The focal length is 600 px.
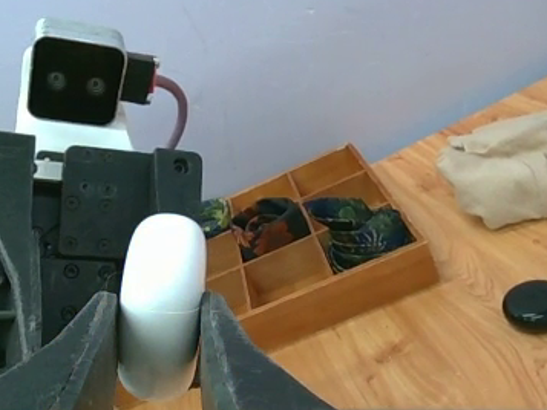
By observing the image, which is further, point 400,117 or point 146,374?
point 400,117

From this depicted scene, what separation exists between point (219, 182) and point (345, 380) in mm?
368

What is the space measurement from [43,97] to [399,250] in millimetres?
383

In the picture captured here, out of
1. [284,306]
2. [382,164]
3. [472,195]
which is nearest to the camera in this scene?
[284,306]

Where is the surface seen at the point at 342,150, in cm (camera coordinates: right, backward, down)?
(8.5, -78.1, -6.8)

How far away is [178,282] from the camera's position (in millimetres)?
135

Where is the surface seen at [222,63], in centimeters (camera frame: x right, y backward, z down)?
(-6.4, -74.9, -17.6)

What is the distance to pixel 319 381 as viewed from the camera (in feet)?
1.736

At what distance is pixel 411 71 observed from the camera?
0.814 meters

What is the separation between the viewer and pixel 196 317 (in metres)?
0.139

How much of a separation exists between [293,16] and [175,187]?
0.544m

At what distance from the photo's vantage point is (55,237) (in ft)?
0.806

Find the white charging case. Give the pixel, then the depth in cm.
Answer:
(163,257), 13.7 cm

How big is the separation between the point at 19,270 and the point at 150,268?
0.083 meters

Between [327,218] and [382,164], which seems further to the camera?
[382,164]

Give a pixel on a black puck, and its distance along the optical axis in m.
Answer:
(538,305), 0.491 m

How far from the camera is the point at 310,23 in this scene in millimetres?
756

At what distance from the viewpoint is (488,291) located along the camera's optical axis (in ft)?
1.801

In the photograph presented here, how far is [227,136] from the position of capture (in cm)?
78.7
